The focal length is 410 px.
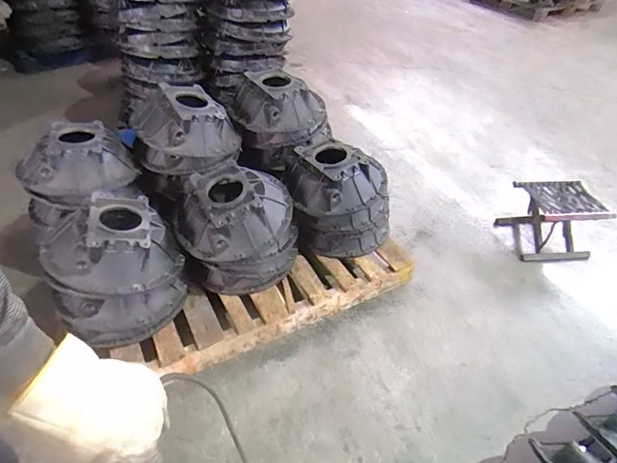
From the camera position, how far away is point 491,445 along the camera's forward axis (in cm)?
112.4

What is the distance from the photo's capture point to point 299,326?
54.29 inches

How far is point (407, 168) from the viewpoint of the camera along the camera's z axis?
86.24 inches

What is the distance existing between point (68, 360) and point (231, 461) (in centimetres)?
79.1

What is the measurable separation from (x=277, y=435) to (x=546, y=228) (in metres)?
1.33

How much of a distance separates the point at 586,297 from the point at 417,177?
3.076 ft

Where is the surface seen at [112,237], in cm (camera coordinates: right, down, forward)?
(-52.9, 1.5, 110.4)

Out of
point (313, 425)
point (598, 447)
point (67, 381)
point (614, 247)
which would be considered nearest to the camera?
point (67, 381)

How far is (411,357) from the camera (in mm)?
1318

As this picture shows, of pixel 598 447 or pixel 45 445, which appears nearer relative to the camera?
pixel 598 447

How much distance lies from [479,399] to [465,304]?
0.37 m

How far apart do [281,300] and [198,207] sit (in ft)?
1.32

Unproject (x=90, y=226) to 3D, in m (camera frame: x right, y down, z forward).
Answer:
(-0.596, -0.014, 1.117)

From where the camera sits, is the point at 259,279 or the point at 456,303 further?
the point at 456,303

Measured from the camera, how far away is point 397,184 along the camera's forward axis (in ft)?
6.89

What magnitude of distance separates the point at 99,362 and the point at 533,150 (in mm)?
2306

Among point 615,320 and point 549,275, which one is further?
point 549,275

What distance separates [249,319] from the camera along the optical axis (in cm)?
129.2

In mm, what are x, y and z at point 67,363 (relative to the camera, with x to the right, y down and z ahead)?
(-266, 145, 451)

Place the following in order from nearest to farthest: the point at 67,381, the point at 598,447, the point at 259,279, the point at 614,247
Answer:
the point at 67,381 → the point at 598,447 → the point at 259,279 → the point at 614,247

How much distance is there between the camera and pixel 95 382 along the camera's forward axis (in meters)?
0.46

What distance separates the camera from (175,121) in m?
1.38

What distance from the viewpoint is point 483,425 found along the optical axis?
1164 millimetres
